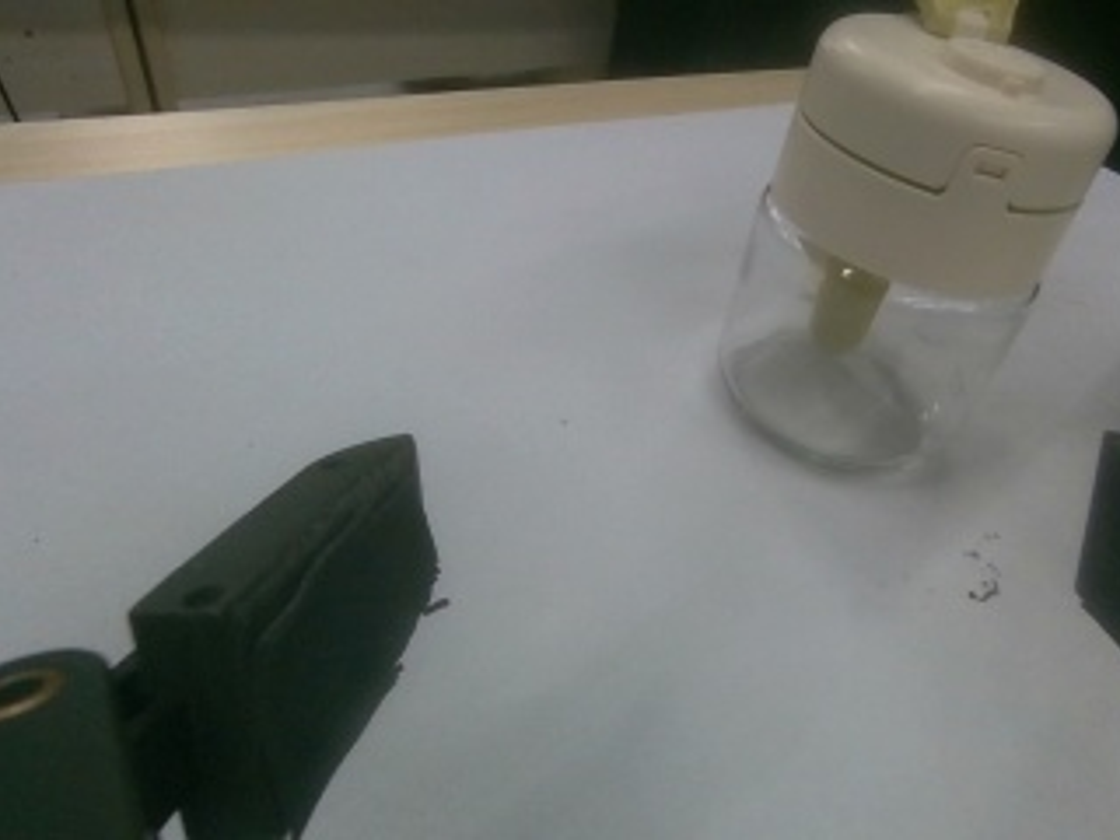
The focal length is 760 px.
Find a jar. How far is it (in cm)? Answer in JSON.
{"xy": [950, 134], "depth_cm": 16.7}
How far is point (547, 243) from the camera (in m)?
0.304
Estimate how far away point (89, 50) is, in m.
1.098
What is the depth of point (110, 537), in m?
0.170
